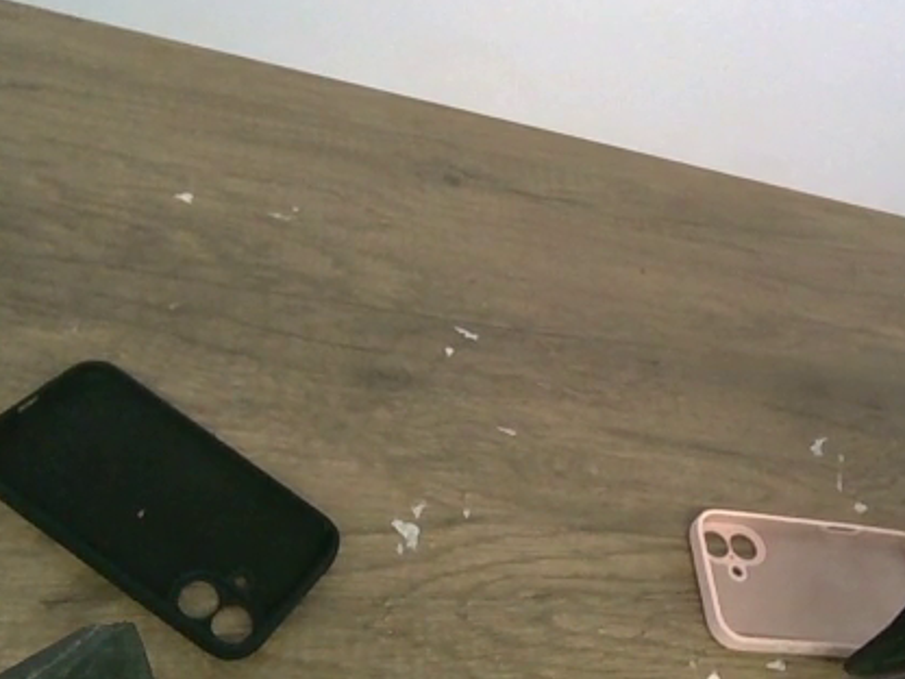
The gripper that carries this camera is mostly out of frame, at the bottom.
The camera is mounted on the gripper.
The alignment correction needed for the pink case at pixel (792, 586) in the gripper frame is 13.7cm to the right and 23.3cm down.
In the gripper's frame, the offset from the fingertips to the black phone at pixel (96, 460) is 19.4cm to the left, 12.4cm down and 24.7cm forward.
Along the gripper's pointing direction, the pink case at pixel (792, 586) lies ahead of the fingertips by 29.4cm.
